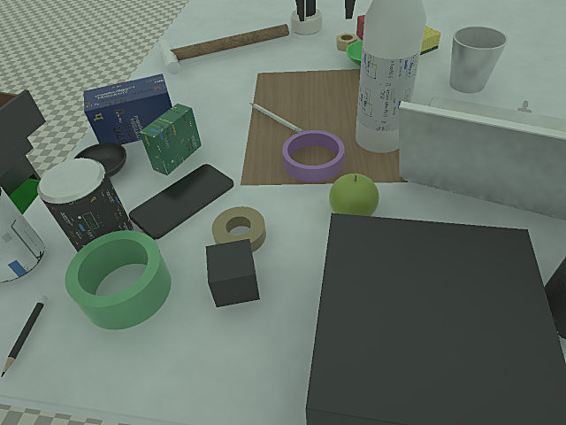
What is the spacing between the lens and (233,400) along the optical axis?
0.402 metres

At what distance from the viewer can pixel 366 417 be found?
1.011ft

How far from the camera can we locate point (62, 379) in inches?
16.80

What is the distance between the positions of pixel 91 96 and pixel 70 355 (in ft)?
1.336

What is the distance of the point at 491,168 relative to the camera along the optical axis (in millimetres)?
464

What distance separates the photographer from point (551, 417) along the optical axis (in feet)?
0.985

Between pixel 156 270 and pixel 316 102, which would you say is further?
pixel 316 102

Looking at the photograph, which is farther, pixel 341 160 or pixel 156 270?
pixel 341 160

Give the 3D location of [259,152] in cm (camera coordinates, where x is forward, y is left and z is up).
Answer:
(65.6, 3.7, 9.3)

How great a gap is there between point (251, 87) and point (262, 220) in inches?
14.11

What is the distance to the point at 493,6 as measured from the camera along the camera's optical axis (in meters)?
0.967

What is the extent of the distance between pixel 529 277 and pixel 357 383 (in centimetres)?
18.9

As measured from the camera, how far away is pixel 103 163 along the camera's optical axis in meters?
0.656

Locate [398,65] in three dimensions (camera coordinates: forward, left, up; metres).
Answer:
(0.534, -0.147, 0.186)

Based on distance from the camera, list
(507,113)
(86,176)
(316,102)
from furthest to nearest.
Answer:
(316,102), (507,113), (86,176)

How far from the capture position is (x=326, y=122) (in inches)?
27.52

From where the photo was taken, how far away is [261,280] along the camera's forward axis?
0.493 metres

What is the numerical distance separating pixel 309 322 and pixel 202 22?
83.2cm

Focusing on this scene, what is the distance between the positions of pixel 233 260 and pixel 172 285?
0.095 metres

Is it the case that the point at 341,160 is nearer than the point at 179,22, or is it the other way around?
the point at 341,160

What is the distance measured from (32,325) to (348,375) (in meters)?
0.358

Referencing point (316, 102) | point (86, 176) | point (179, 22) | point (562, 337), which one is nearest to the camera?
point (562, 337)

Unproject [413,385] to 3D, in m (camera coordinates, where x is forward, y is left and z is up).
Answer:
(0.322, -0.100, -0.133)
